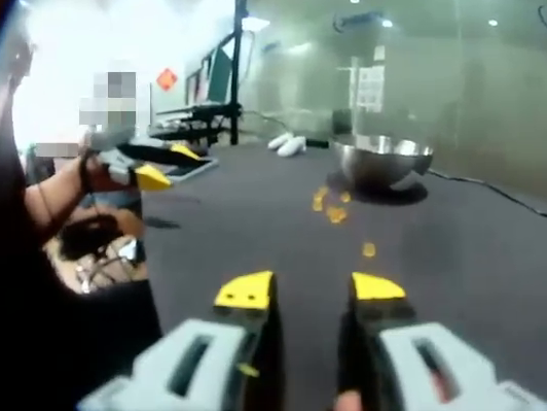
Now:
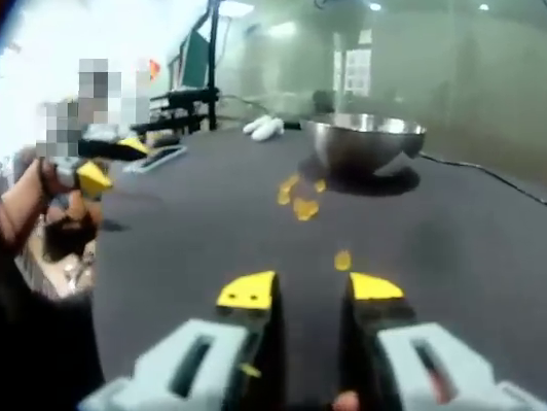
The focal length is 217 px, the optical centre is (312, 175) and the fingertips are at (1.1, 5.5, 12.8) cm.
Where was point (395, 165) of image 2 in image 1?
[407, 181]
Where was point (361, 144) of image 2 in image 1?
[380, 164]
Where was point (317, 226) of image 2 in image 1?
[346, 228]
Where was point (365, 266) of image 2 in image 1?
[378, 267]
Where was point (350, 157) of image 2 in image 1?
[370, 174]
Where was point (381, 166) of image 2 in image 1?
[396, 181]
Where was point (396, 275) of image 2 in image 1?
[400, 276]
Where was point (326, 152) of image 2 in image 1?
[351, 170]
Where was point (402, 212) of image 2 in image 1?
[412, 220]
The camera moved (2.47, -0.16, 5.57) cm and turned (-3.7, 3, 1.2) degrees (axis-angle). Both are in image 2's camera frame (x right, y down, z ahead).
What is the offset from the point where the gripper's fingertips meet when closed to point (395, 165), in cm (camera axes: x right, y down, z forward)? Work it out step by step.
In image 1: (407, 181)
Lens distortion: small
With the camera's turn undone = (407, 181) rotated by (3.7, -3, -1.2) degrees = (394, 165)
Disparity in x = 394 - 395 = -1 px, too small to triangulate
Depth ≈ 26.7 cm
Right of the camera ≈ 10.8 cm
Down from the camera ≈ -1.3 cm
Offset = (right, down, depth) - fingertips = (10.8, -1.3, 26.7) - (1.1, 5.5, 12.8) = (9.7, -6.8, 13.9) cm
Between the fingers? no
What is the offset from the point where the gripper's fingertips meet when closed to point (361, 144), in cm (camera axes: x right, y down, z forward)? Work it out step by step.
In image 1: (380, 164)
Lens distortion: small
With the camera's turn undone = (380, 164) rotated by (3.7, -3, -1.2) degrees = (368, 149)
Disparity in x = 368 - 361 = 7 px, too small to triangulate
Depth ≈ 24.6 cm
Right of the camera ≈ 5.7 cm
Down from the camera ≈ -3.6 cm
Offset = (right, down, depth) - fingertips = (5.7, -3.6, 24.6) - (1.1, 5.5, 12.8) = (4.6, -9.1, 11.8) cm
Between the fingers? no
